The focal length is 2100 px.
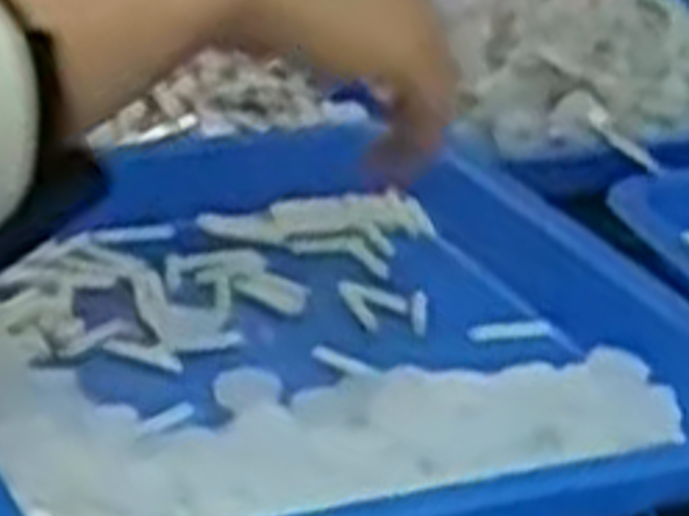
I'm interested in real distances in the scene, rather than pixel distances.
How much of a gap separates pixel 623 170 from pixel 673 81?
0.321 ft

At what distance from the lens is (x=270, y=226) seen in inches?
33.91

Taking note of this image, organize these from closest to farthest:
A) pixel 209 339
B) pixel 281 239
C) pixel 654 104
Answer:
pixel 209 339
pixel 281 239
pixel 654 104

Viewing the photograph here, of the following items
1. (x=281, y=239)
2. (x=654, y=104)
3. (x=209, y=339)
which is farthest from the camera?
(x=654, y=104)

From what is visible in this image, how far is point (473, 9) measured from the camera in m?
0.99

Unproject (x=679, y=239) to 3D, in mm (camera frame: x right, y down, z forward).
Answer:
(136, -7, 847)

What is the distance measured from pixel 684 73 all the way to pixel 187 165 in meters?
0.23

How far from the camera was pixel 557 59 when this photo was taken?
3.113 feet

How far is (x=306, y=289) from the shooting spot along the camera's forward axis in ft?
2.60

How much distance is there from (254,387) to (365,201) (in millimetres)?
177

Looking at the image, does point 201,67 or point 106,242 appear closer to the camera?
point 106,242

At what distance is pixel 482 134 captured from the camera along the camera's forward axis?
2.972ft

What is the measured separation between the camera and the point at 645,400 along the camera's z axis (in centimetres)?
69.9

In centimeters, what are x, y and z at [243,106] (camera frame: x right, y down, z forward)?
(-4.5, -6.9, 96.8)

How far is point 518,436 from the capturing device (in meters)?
0.68

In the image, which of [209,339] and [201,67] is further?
[201,67]

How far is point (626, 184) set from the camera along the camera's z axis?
32.89 inches

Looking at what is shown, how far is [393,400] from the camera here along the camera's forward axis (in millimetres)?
687

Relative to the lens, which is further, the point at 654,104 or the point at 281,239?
the point at 654,104

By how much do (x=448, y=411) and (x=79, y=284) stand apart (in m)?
0.18

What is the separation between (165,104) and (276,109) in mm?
59

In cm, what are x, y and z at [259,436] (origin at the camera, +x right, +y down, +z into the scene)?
(-2.6, 5.6, 66.5)

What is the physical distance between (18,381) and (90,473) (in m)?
0.08
